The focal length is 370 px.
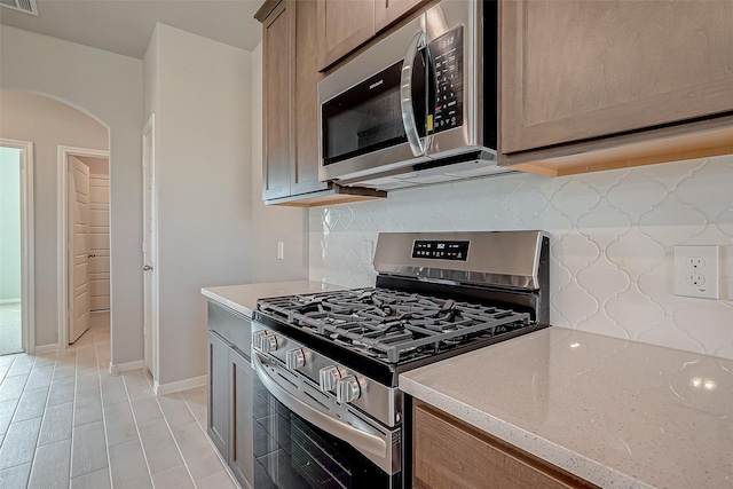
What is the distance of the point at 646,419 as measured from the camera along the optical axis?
58 cm

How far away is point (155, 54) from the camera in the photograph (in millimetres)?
2762

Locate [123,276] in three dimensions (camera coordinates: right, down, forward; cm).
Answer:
(-209, 28, 320)

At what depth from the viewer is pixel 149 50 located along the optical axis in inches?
118

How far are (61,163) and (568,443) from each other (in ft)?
15.6

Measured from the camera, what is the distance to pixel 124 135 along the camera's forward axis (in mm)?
3193

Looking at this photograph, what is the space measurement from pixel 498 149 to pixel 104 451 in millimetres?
2463

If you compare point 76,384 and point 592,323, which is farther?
point 76,384

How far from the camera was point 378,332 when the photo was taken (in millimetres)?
955

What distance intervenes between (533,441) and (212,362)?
1794 millimetres

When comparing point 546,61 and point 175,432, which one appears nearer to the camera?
point 546,61

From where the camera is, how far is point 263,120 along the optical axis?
2.10 meters

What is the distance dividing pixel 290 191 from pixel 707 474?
5.53 feet

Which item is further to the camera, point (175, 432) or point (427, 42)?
point (175, 432)

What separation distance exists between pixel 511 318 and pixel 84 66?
3.73 meters

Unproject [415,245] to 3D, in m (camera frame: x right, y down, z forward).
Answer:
(0.20, 0.00, 1.55)

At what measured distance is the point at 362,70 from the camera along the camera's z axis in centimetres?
131

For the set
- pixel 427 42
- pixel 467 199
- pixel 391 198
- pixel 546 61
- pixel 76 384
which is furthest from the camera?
pixel 76 384

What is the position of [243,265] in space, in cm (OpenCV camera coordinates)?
(-105, 18, 316)

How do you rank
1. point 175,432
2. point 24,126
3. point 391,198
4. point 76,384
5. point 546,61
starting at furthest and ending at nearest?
point 24,126, point 76,384, point 175,432, point 391,198, point 546,61

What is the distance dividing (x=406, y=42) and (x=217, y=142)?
7.52 ft

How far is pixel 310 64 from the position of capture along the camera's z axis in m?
1.66

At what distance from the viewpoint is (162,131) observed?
2.73 m
